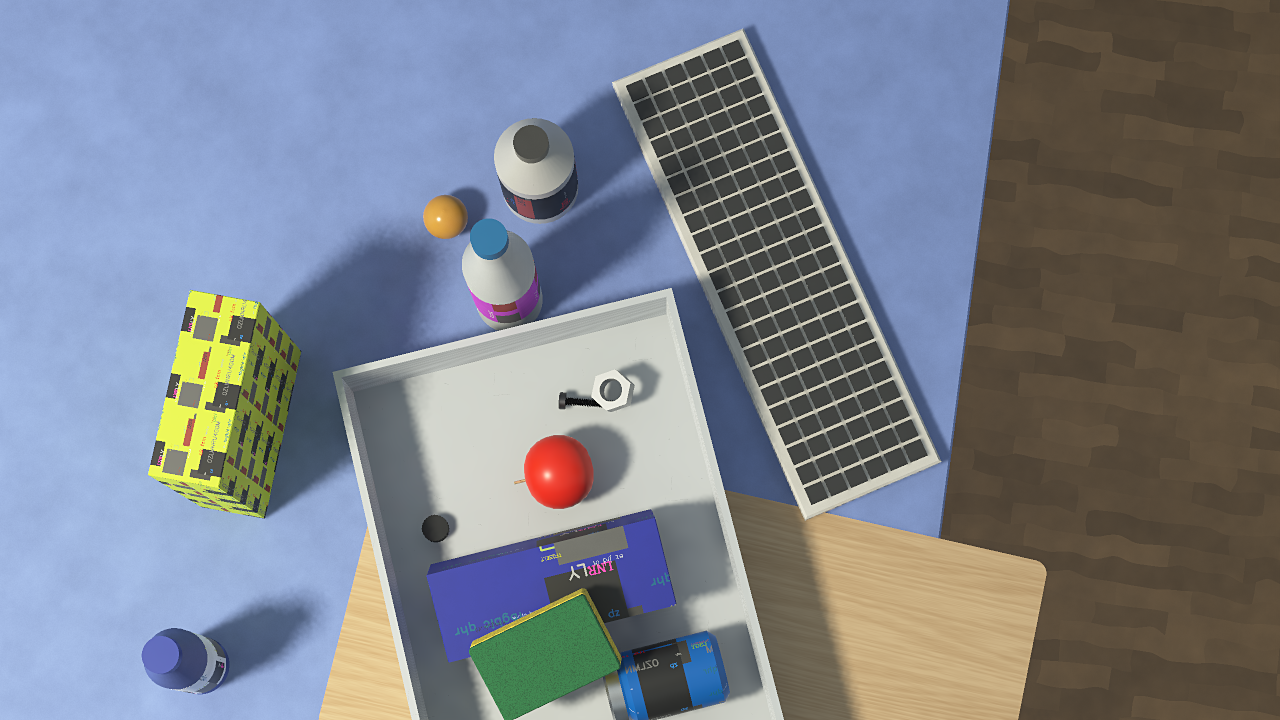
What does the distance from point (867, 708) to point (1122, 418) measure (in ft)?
3.52

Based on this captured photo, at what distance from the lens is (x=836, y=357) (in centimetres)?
196.3

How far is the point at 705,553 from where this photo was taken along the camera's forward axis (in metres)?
1.94

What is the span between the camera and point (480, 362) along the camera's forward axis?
1.98 meters

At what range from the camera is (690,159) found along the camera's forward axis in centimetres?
199.6

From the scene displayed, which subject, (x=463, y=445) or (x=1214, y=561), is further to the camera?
(x=1214, y=561)

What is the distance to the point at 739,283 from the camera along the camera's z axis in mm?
1977

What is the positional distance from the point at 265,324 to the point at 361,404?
178 millimetres

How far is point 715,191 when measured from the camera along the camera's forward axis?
1.99 m

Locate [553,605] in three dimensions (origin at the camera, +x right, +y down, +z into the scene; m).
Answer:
(-0.072, 0.204, 1.843)

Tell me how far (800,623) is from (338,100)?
2.074 ft

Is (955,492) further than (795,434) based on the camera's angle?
Yes

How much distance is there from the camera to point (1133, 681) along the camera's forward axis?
281.2 cm

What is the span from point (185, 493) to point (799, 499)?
1.726 ft

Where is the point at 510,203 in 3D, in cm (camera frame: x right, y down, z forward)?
(-11.5, -13.9, 197.5)

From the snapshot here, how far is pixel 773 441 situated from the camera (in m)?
1.95

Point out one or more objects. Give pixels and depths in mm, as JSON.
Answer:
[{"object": "box", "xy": [549, 575], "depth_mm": 1865}, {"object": "bolt", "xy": [576, 401], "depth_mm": 1959}]
